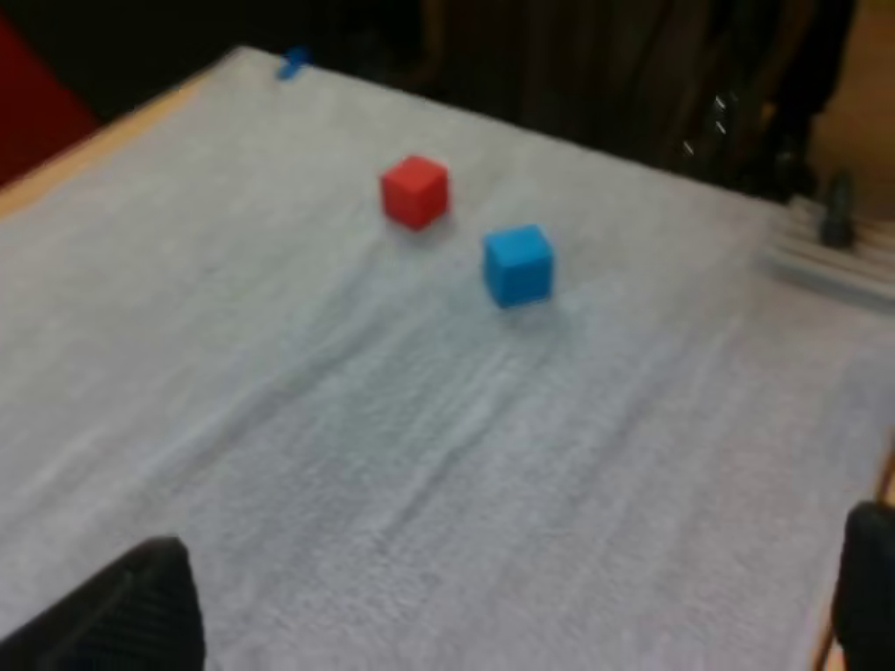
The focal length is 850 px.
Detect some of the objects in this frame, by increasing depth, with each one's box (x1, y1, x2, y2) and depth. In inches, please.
- blue cube: [484, 225, 554, 308]; 22.4 in
- red cube: [380, 157, 449, 231]; 24.6 in

